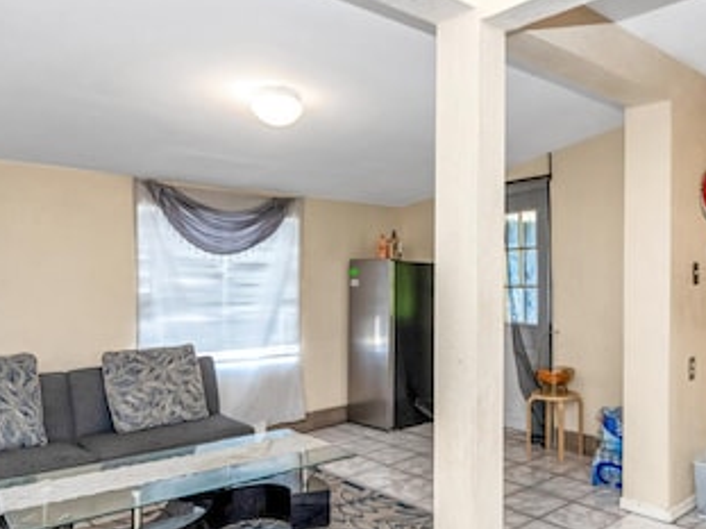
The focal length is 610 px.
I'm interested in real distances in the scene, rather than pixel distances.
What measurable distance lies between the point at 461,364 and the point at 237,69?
6.11 feet

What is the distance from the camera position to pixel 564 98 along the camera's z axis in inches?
142

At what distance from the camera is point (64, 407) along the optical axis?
13.8 ft

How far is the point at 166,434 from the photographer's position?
13.3 feet

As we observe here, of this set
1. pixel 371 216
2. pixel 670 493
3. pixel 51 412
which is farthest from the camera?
pixel 371 216

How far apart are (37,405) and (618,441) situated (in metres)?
3.53

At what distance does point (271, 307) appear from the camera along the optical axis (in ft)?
17.4

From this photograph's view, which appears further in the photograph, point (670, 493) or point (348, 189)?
point (348, 189)

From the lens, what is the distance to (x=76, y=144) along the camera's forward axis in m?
4.10

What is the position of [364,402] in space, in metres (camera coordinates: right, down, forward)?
(0.14, 1.24, 5.49)

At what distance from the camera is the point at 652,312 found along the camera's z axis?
10.00 ft

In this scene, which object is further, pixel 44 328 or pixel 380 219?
pixel 380 219

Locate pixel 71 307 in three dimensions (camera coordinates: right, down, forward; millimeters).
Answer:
(-1802, 303, 4533)

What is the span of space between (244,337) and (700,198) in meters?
3.58

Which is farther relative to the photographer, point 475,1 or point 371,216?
point 371,216

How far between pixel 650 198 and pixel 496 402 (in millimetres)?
1655

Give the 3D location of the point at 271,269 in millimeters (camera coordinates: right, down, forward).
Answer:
(-619, 49, 5317)

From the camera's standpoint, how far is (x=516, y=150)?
14.9 feet

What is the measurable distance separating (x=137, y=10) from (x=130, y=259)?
2434mm

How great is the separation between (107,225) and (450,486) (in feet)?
11.0

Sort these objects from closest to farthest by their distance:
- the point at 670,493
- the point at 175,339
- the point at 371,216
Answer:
the point at 670,493
the point at 175,339
the point at 371,216

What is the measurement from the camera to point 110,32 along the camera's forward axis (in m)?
2.81

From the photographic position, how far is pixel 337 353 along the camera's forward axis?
18.6 ft
